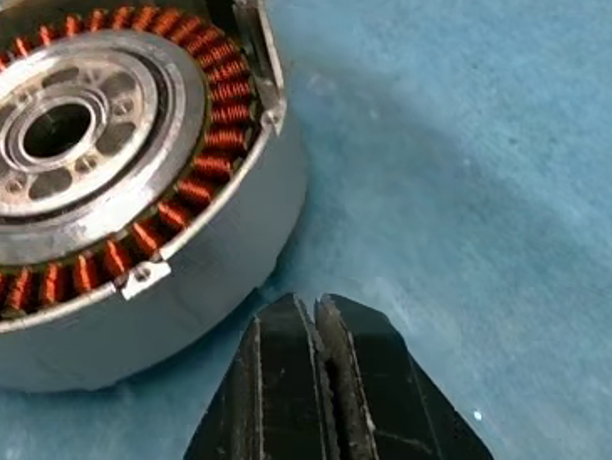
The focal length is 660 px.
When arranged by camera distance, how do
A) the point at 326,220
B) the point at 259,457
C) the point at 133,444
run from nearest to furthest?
the point at 259,457 → the point at 133,444 → the point at 326,220

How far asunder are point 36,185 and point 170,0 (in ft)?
0.188

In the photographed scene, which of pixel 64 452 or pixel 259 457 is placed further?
pixel 64 452

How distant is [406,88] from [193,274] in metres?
0.070

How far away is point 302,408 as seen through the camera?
0.220 feet

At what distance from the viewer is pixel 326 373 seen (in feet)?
0.246

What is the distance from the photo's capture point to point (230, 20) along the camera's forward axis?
0.136 m

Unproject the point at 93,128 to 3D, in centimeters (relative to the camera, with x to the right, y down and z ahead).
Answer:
(-4.1, -1.9, 12.4)

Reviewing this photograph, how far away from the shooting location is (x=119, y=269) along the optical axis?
110 millimetres

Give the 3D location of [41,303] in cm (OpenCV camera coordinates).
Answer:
(-4.5, 1.3, 10.9)

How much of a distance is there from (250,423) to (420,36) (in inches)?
4.57

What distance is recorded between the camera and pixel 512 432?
0.107 meters

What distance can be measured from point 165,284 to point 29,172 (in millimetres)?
41

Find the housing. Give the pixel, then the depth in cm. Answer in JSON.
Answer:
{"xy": [64, 156], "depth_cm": 12.2}

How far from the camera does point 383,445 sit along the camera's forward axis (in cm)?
6.4

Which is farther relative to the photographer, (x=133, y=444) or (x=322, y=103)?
(x=322, y=103)

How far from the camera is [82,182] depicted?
118mm

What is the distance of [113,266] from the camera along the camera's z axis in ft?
0.363
